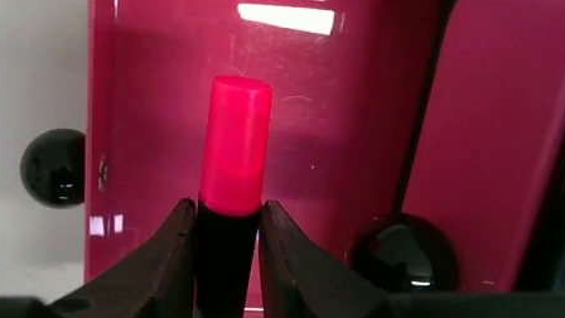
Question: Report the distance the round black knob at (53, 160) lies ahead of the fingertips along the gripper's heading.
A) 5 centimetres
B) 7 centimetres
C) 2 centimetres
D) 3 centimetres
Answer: D)

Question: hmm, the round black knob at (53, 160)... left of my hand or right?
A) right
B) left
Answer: B)

